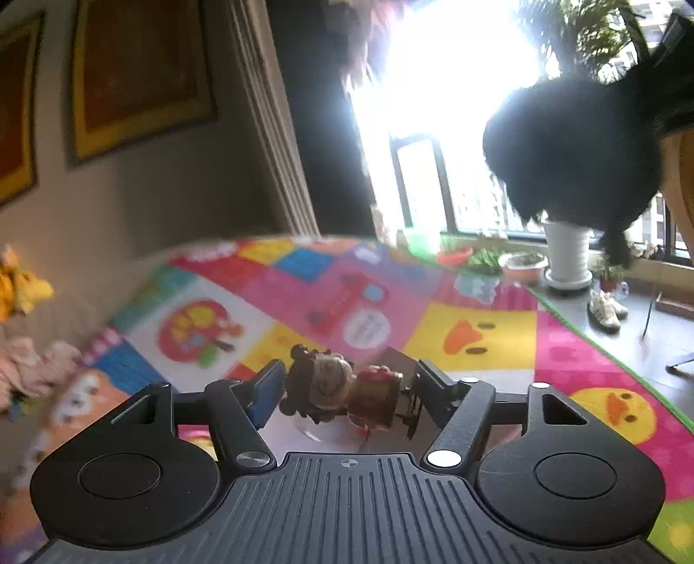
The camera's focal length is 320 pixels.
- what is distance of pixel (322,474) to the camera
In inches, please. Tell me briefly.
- Pixel (322,474) sits about 2.3 inches away.
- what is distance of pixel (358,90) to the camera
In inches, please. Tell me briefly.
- Pixel (358,90) sits about 95.7 inches away.
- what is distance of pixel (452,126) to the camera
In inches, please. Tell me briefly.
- Pixel (452,126) sits about 95.6 inches away.
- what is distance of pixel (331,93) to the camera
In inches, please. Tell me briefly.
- Pixel (331,93) sits about 43.6 inches away.
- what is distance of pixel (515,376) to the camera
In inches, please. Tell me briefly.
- Pixel (515,376) sits about 13.2 inches away.
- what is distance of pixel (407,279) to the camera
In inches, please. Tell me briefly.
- Pixel (407,279) sits about 24.3 inches away.
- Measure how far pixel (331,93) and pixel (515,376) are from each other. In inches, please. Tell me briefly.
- It's about 46.7 inches.
